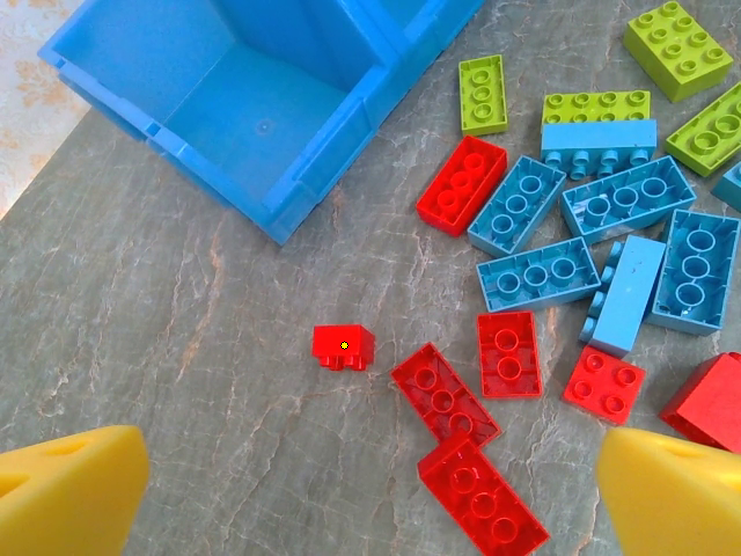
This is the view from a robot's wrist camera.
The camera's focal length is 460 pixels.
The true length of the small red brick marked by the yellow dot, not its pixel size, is 1.6 inches.
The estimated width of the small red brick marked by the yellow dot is 1.1 inches.
